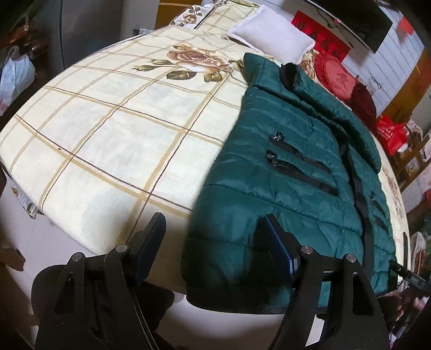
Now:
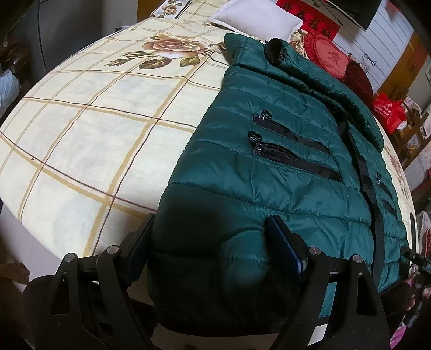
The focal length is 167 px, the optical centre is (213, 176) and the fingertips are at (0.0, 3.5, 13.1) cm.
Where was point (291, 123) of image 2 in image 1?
[299, 144]
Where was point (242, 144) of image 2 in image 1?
[261, 160]
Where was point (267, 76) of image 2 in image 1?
[281, 99]
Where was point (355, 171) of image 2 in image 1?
[351, 189]
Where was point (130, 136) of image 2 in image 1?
[163, 142]
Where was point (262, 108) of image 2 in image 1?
[277, 130]
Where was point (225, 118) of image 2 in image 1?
[248, 137]
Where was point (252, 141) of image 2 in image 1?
[269, 158]
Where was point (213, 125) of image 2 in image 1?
[239, 141]
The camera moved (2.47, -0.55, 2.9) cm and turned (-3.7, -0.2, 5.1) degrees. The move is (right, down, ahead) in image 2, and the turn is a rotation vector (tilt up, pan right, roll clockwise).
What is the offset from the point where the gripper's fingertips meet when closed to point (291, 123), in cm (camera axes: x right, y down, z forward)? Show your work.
Match in image 1: (299, 144)
Lens distortion: too large to triangulate
Depth ≈ 17.9 cm
Right of the camera ≈ 9.5 cm
Down from the camera ≈ -6.4 cm
From the fingertips = (right, down, depth) - fingertips = (9.5, -6.4, 17.9) - (0.0, 3.5, 13.1) = (9.5, -9.9, 4.8) cm
Between the fingers? no
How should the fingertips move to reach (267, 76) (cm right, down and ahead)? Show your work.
Match in image 1: (281, 99)
Lens distortion: too large to triangulate
Depth ≈ 23.8 cm
Right of the camera ≈ 9.3 cm
Down from the camera ≈ -17.2 cm
From the fingertips = (right, down, depth) - fingertips = (9.3, -17.2, 23.8) - (0.0, 3.5, 13.1) = (9.3, -20.7, 10.7) cm
Between the fingers? no
